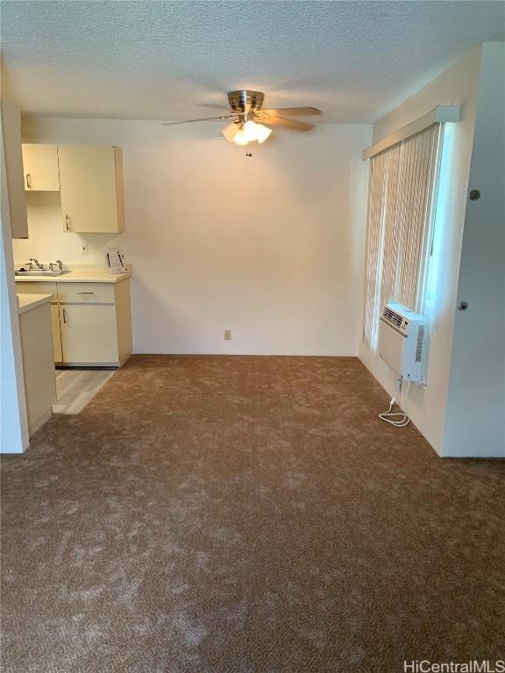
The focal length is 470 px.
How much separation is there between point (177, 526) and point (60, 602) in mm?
617

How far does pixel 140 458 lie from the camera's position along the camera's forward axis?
297 centimetres

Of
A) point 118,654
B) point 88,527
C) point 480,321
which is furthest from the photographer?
point 480,321

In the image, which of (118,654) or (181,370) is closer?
(118,654)

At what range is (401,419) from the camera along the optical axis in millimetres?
3570

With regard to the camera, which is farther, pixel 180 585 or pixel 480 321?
pixel 480 321

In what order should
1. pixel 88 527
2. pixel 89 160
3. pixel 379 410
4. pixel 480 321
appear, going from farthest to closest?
pixel 89 160, pixel 379 410, pixel 480 321, pixel 88 527

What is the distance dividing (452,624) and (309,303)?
12.0 feet

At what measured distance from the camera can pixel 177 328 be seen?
17.0 feet

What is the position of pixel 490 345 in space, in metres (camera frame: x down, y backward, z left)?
(0.06, -2.87, -1.46)

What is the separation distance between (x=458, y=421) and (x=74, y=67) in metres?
3.30

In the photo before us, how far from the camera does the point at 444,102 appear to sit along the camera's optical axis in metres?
2.95

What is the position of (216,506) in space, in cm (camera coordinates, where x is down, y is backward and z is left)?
(90, -248, 19)

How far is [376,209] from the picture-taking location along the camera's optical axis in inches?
176

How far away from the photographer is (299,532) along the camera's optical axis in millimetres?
2271

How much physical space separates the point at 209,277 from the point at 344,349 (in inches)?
66.2

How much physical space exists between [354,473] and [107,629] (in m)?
1.60

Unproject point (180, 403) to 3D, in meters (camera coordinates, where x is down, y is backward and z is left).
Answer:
(0.55, -3.85, 0.59)

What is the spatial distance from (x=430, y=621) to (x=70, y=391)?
3330 mm

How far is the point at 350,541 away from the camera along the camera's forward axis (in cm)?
220

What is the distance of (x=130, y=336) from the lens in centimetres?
511

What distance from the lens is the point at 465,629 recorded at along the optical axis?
1.74 metres

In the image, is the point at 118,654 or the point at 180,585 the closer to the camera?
the point at 118,654
